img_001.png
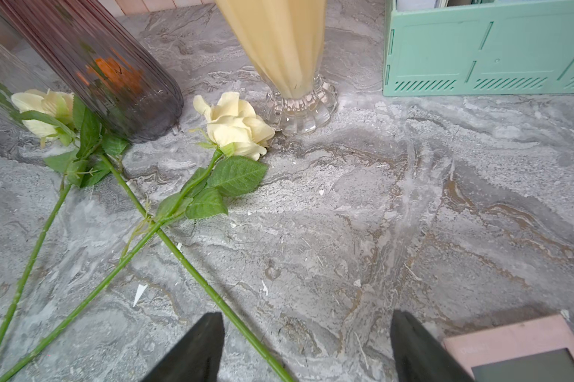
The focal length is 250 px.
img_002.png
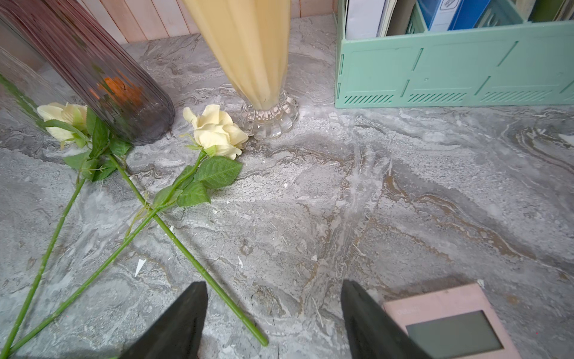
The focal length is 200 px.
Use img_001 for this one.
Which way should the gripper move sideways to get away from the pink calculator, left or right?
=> Left
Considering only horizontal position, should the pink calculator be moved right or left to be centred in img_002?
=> Left
